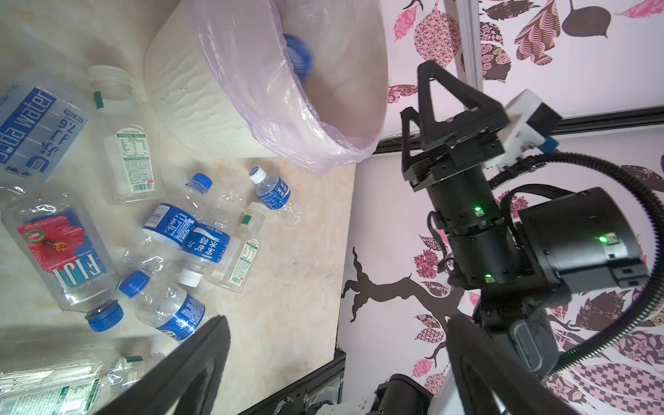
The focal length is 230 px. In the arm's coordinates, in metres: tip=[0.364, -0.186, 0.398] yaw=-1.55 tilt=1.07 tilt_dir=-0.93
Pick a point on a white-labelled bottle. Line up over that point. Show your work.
White-labelled bottle: at (135, 183)
Where the gripper would land: (101, 255)
Error right in the image ~ 0.025 m
Error up in the image ~ 0.083 m
Image right, in the arm's axes = (cos(yaw), sin(yaw)) = (cos(-1.55), sin(-1.55)) = (0.021, -1.000)
Image up, in the arm's axes = (-sin(yaw), cos(yaw)) = (1.000, 0.021)
Move = error right * image right + error up * image up = 0.025 * (0.021, -1.000) + 0.083 * (1.000, 0.021) = (0.084, -0.023) m
New position = tip + move = (0.364, -0.186) + (0.084, -0.023) = (0.448, -0.209) m
Length of the move = sqrt(0.084**2 + (-0.023)**2) = 0.087 m
Lined up already (within 0.02 m)? 0.087 >= 0.02, so no
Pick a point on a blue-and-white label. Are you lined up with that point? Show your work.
Blue-and-white label: at (183, 323)
Where the gripper would land: (101, 255)
Error right in the image ~ 0.093 m
Error up in the image ~ -0.106 m
Image right, in the arm's axes = (cos(yaw), sin(yaw)) = (cos(-1.55), sin(-1.55)) = (0.021, -1.000)
Image up, in the arm's axes = (-sin(yaw), cos(yaw)) = (1.000, 0.021)
Move = error right * image right + error up * image up = 0.093 * (0.021, -1.000) + (-0.106) * (1.000, 0.021) = (-0.104, -0.095) m
New position = tip + move = (0.364, -0.186) + (-0.104, -0.095) = (0.260, -0.281) m
Length of the move = sqrt((-0.104)**2 + (-0.095)**2) = 0.141 m
Lined up (within 0.02 m)? 0.141 >= 0.02, so no
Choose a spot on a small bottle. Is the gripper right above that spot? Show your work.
Small bottle: at (273, 192)
Where the gripper would land: (101, 255)
Error right in the image ~ 0.256 m
Error up in the image ~ 0.090 m
Image right, in the arm's axes = (cos(yaw), sin(yaw)) = (cos(-1.55), sin(-1.55)) = (0.021, -1.000)
Image up, in the arm's axes = (-sin(yaw), cos(yaw)) = (1.000, 0.021)
Move = error right * image right + error up * image up = 0.256 * (0.021, -1.000) + 0.090 * (1.000, 0.021) = (0.095, -0.254) m
New position = tip + move = (0.364, -0.186) + (0.095, -0.254) = (0.459, -0.440) m
Length of the move = sqrt(0.095**2 + (-0.254)**2) = 0.271 m
Lined up (within 0.02 m)? 0.271 >= 0.02, so no
